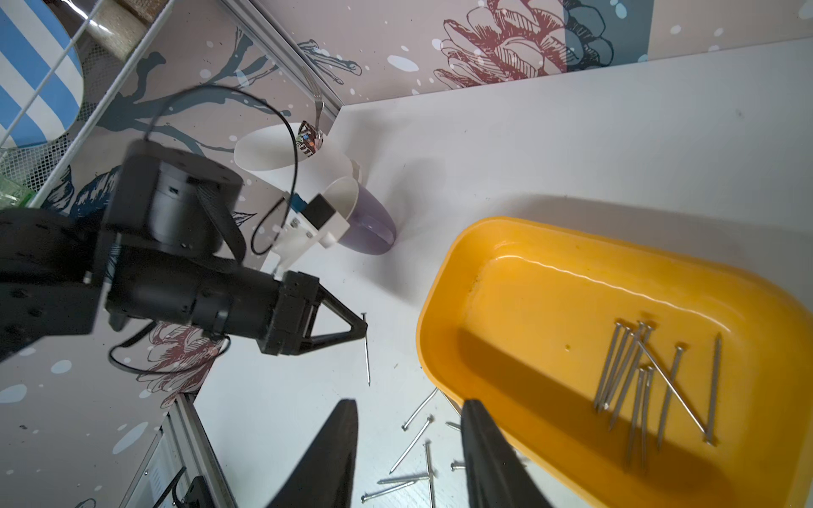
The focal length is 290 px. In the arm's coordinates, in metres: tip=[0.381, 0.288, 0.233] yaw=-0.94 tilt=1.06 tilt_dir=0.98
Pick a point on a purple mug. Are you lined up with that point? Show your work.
Purple mug: at (367, 220)
Spot straight below the gripper: (532, 417)
Gap right in the image: about -0.139 m
Gap up in the image: about 0.196 m
Image right, in the arm's axes = (cos(yaw), sin(yaw)) = (cos(-0.94), sin(-0.94)) = (0.590, -0.808)
Image up, in the arm's axes = (-sin(yaw), cos(yaw)) = (0.808, 0.590)
Move = gap right * image right + gap up * image up = -0.139 * (0.590, -0.808) + 0.196 * (0.808, 0.590) = (0.076, 0.228) m
Target = tip + move = (0.381, 0.288) + (0.076, 0.228) = (0.457, 0.516) m
Length of the move = sqrt(0.076^2 + 0.228^2) = 0.240 m
Lined up (within 0.02 m)? 0.240 >= 0.02, so no
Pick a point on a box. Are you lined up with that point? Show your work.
Box: at (527, 299)
Spot straight below the gripper: (532, 417)
Gap right in the image: about 0.014 m
Gap up in the image: about 0.101 m
Image right, in the arm's axes = (cos(yaw), sin(yaw)) = (cos(-0.94), sin(-0.94)) = (0.590, -0.808)
Image up, in the arm's axes = (-sin(yaw), cos(yaw)) = (0.808, 0.590)
Move = gap right * image right + gap up * image up = 0.014 * (0.590, -0.808) + 0.101 * (0.808, 0.590) = (0.090, 0.048) m
Target = tip + move = (0.381, 0.288) + (0.090, 0.048) = (0.471, 0.336) m
Length of the move = sqrt(0.090^2 + 0.048^2) = 0.102 m
Lined up (within 0.02 m)? 0.102 >= 0.02, so no
